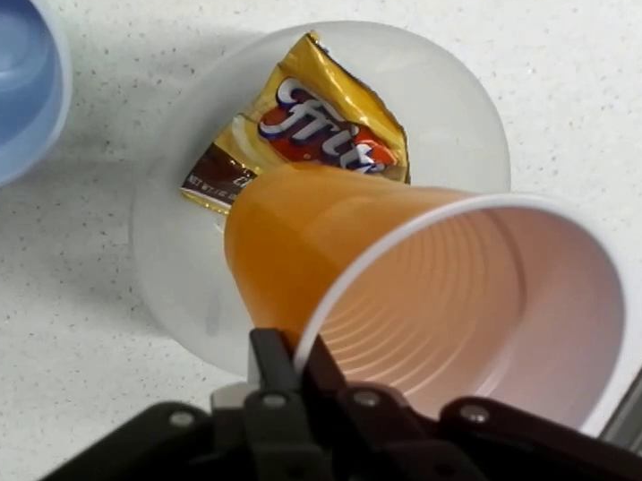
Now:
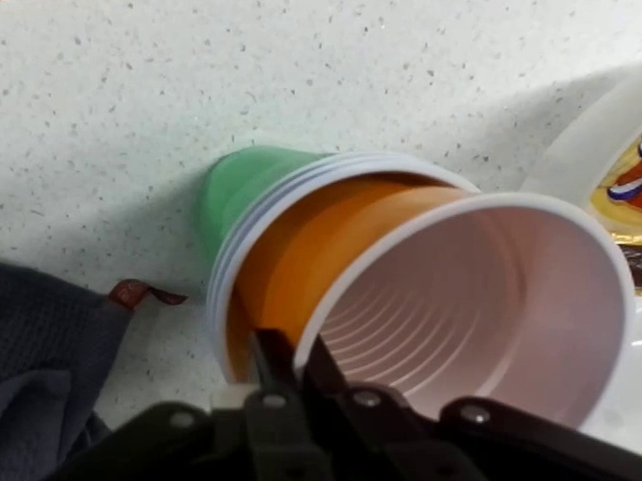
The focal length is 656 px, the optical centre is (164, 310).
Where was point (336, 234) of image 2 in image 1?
moved
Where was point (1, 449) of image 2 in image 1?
out of view
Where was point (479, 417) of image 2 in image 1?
on the gripper
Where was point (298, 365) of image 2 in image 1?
on the gripper
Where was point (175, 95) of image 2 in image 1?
out of view
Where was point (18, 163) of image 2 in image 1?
out of view
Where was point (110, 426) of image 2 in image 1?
out of view
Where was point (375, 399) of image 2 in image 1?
on the gripper
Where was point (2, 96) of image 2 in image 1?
out of view
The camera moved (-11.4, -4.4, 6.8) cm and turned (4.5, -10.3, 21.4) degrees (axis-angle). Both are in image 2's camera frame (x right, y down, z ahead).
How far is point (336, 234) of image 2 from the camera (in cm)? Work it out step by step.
Match in image 1: it moved, so can't triangulate
Depth by eye ≈ 16.6 cm
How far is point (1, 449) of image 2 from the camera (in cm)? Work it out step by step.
Match in image 1: out of view, so can't triangulate
Depth by eye ≈ 31.1 cm
